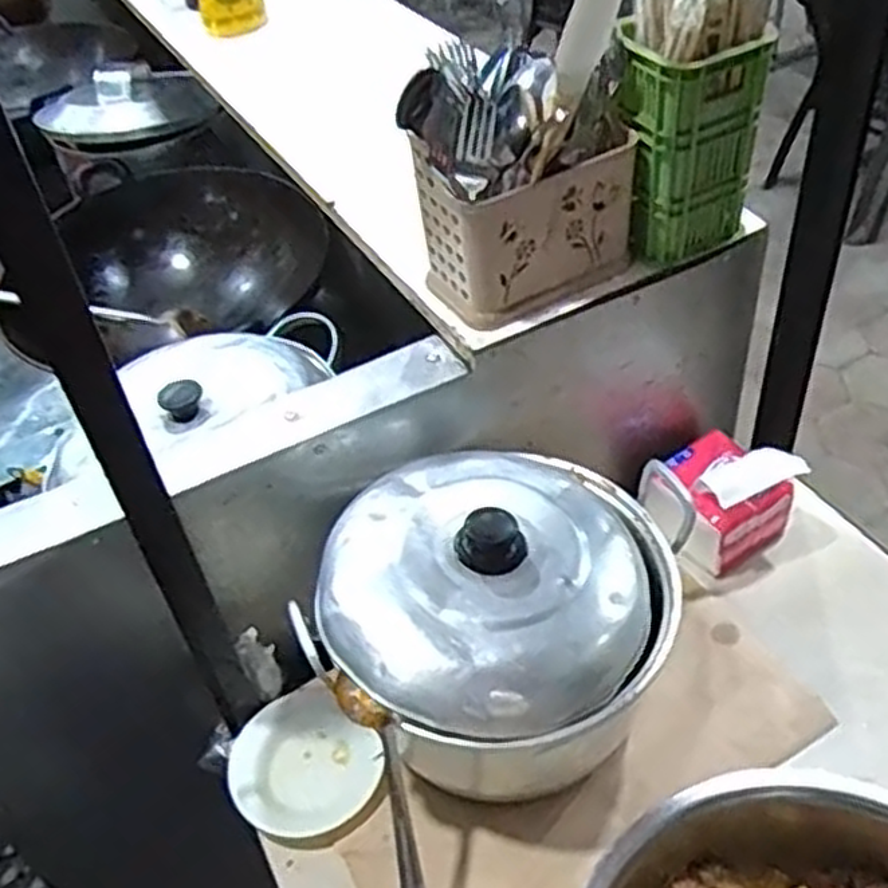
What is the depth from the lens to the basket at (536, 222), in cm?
72.6
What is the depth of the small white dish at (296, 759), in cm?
73.8
